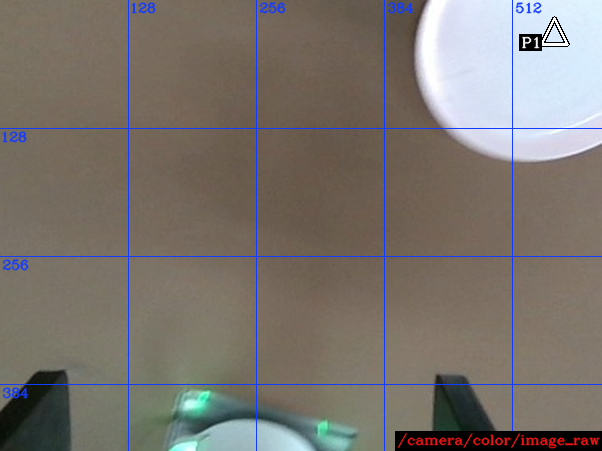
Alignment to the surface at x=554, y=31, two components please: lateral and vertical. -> Right by 20.3 centimeters / up by 12.2 centimeters.
